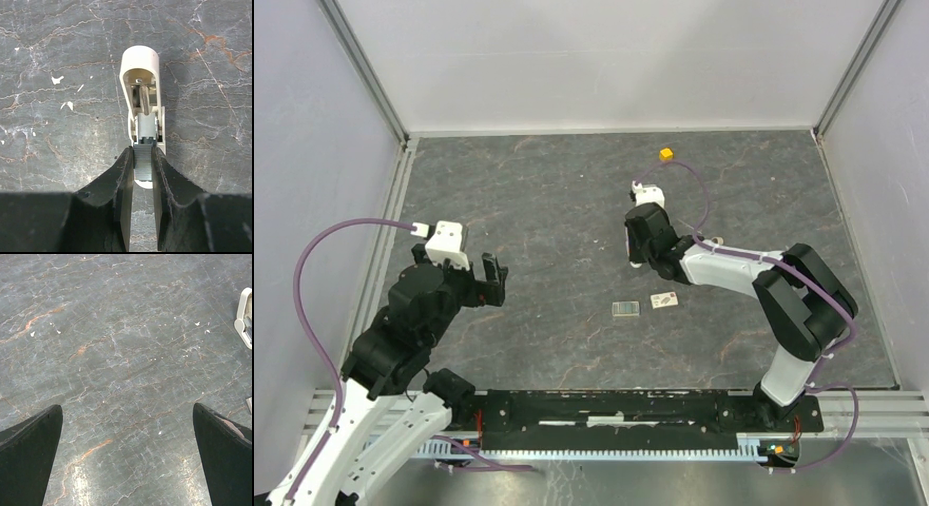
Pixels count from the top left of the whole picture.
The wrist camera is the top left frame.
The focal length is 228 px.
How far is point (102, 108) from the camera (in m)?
0.19
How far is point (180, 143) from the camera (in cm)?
18.8
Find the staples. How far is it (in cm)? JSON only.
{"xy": [143, 158], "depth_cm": 14.1}
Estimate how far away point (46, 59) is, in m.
0.20
